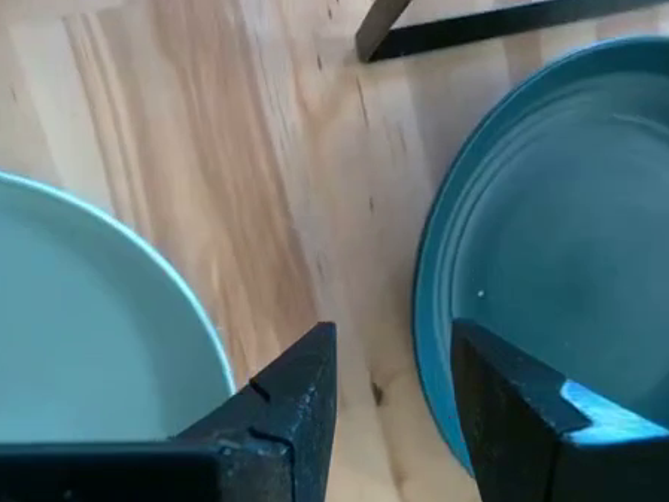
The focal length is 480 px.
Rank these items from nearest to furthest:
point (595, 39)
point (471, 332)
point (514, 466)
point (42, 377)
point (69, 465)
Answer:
point (69, 465) < point (514, 466) < point (471, 332) < point (42, 377) < point (595, 39)

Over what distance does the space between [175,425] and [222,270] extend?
0.06 m

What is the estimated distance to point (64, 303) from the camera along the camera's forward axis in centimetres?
17.8

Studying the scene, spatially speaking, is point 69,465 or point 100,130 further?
point 100,130

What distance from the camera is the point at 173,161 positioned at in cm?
18.1

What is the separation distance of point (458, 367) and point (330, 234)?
0.11m

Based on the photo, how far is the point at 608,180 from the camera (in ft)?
0.68

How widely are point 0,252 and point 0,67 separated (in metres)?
0.06

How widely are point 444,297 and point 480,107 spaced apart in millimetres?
81

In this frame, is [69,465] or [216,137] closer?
[69,465]

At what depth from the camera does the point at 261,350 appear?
0.640 feet

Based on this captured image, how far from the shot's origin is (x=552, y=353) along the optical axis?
211 millimetres

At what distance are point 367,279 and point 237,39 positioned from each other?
10.5cm

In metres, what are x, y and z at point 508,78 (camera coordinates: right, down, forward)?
(0.074, -0.073, 0.202)

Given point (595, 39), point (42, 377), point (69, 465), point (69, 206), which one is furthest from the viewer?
point (595, 39)

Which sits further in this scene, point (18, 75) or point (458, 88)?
point (458, 88)

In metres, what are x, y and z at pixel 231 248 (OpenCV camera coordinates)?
(-0.039, -0.001, 0.188)

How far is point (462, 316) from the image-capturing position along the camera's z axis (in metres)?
0.20

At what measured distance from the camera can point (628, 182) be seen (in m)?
0.21

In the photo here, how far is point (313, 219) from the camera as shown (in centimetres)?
19.3

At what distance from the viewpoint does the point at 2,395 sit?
178mm

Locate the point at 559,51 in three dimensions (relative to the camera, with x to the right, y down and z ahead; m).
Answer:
(0.097, -0.086, 0.205)

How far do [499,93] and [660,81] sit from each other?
0.214ft
